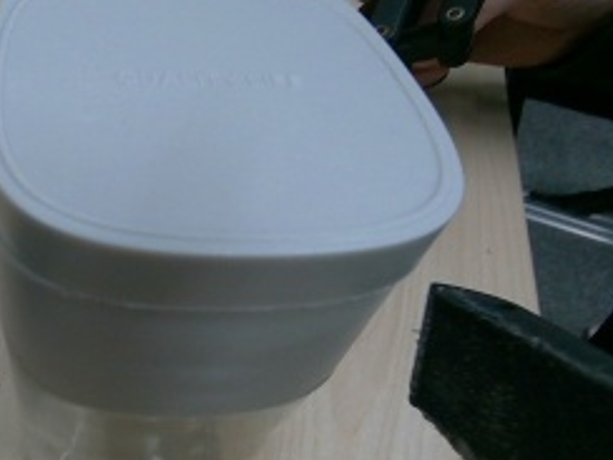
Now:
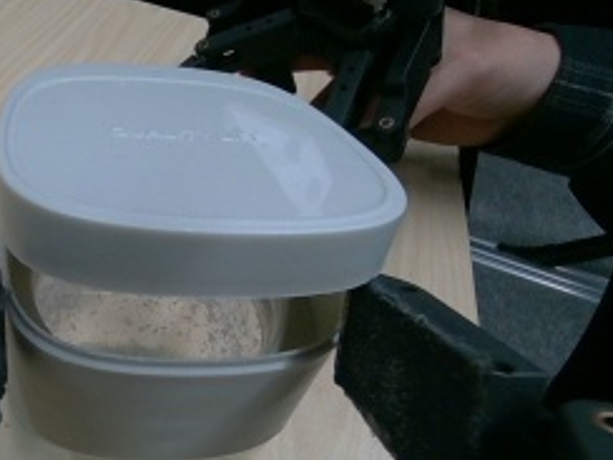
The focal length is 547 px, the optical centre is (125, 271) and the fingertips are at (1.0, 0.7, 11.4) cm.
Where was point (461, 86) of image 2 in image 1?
out of view
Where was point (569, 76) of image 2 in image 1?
out of view
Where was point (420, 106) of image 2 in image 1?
[487, 5]
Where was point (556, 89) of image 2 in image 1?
out of view
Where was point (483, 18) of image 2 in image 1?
out of view
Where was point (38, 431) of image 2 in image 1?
[42, 383]
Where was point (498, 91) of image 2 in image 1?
out of view
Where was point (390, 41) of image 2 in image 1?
out of view
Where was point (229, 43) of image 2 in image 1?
out of view
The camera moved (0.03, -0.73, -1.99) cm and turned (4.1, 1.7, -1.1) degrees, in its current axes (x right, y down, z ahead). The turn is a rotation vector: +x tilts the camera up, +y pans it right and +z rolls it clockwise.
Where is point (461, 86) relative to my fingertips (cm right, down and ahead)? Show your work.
Same point in image 1: out of view, so can't triangulate
Depth by eye ~ 24.9 cm
Right of the camera = (x - centre x) * depth / focal length = (461 - 125) * 24.9 / 547 = 15.3 cm
Down from the camera = (y - centre y) * depth / focal length = (86 - 271) * 24.9 / 547 = -8.4 cm
From the fingertips = (right, down, depth) - fingertips = (15.3, -8.4, 24.9) - (1.0, 0.7, 11.4) = (14.3, -9.1, 13.5) cm
Between the fingers? no
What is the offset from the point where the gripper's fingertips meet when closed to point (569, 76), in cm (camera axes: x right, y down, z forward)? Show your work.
Same point in image 1: out of view, so can't triangulate
Depth by eye ~ 25.8 cm
Right of the camera ~ 21.1 cm
Down from the camera ~ -9.3 cm
From the fingertips = (right, down, depth) - fingertips = (21.1, -9.3, 25.8) - (1.0, 0.7, 11.4) = (20.1, -10.0, 14.4) cm
Between the fingers? no
